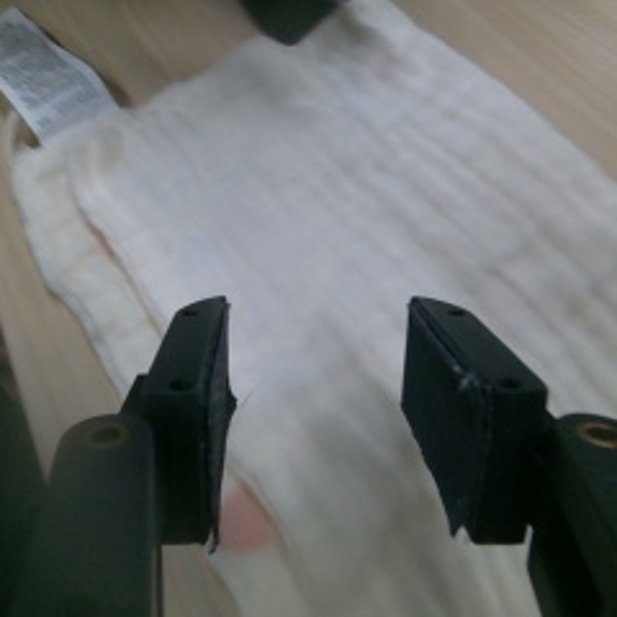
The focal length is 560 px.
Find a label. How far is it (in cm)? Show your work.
Pixel: (34, 68)
Opposite edges: (10, 102), (66, 52)
Span in the image = sqrt((66 - 10)^2 + (102 - 52)^2) = 75 px
Real span: about 3.0 cm
Depth = focal length * real span / span in the image = 560 * 3.0 / 75 = 22.4 cm
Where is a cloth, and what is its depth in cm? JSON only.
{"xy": [368, 194], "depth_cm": 16.6}
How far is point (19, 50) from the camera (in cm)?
22.7
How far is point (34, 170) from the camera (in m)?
0.192
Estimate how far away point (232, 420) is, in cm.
13.9
